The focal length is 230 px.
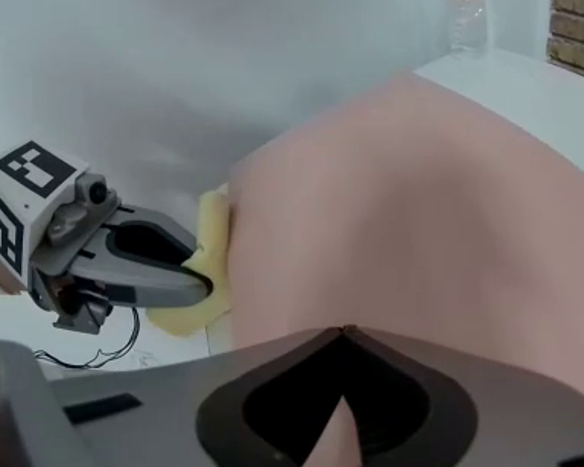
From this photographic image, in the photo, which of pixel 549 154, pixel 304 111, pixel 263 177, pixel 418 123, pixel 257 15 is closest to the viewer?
pixel 549 154

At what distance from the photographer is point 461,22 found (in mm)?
204

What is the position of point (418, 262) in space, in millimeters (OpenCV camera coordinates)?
(67, 16, 111)

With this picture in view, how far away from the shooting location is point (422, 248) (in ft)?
0.367

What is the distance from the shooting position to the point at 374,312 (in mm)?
114

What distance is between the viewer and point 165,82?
32.0cm

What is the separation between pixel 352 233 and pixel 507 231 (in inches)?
3.54

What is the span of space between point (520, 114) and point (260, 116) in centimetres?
39.5

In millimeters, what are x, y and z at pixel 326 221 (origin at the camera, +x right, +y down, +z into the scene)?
(21, -8, 144)

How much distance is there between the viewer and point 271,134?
416 mm

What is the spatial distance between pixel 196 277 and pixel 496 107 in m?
0.350

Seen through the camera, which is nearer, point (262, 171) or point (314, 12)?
point (262, 171)

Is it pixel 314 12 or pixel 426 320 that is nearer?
pixel 426 320

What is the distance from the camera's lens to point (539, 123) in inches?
5.48

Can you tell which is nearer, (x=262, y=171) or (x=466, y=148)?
(x=466, y=148)

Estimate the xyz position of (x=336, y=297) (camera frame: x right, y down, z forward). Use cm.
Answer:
(2.4, 3.6, 12.5)

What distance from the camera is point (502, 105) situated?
175 mm

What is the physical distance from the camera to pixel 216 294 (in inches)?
6.93

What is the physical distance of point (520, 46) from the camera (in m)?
0.226

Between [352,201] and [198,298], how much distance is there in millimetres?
129

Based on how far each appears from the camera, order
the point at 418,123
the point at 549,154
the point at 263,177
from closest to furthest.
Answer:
the point at 549,154 < the point at 418,123 < the point at 263,177

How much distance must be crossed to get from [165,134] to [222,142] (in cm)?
10.2

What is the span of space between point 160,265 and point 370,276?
146mm
